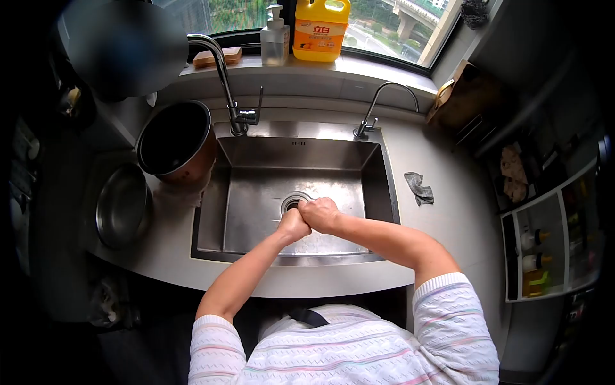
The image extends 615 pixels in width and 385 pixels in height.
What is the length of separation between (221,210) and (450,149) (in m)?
0.930

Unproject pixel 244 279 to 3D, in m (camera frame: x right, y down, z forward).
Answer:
(-0.118, 0.165, 0.307)

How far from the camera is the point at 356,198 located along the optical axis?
2.445ft

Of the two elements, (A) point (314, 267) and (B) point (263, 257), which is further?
(A) point (314, 267)

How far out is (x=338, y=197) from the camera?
74.0cm

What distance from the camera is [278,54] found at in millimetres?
474

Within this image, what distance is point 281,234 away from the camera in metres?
0.389

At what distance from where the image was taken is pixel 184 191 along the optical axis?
1.580 ft

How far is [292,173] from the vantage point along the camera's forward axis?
0.768m

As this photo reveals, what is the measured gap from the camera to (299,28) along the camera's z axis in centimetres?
41.1

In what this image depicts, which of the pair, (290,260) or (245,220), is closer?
(290,260)

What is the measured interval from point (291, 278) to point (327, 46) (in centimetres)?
64.1

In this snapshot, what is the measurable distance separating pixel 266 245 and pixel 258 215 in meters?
0.323

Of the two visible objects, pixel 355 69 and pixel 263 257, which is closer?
pixel 263 257

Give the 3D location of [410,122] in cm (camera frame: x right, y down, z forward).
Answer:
(37.8, -24.1, 65.6)

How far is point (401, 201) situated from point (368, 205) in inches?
6.18

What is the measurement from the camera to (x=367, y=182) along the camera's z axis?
0.711 meters

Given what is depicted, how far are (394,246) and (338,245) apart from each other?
0.384m

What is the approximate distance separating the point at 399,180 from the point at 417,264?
37.2 centimetres

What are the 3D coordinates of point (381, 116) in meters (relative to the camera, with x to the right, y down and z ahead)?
(0.258, -0.253, 0.660)

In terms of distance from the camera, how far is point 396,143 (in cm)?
63.5
